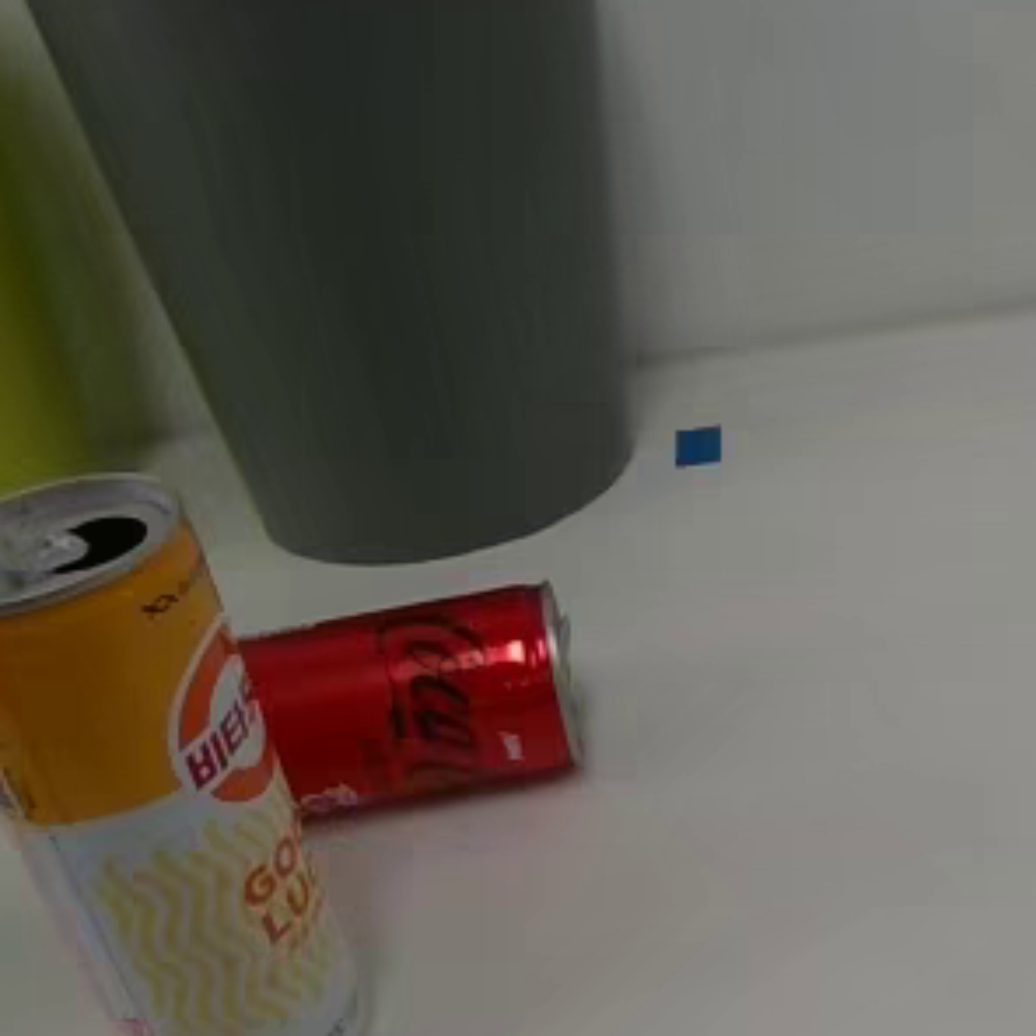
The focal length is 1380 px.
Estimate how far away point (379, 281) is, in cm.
45.8
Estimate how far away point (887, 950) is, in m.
0.316
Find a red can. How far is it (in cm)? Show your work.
Pixel: (491, 687)
Edges: (399, 610), (431, 793)
Size in pixels = √((431 − 399)² + (793 − 610)²) = 186 px
True size ≈ 5.0 cm
Distance from the camera = focal length × true size / size in pixels = 1380 × 5.0 / 186 = 37.1 cm
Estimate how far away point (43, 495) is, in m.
0.265
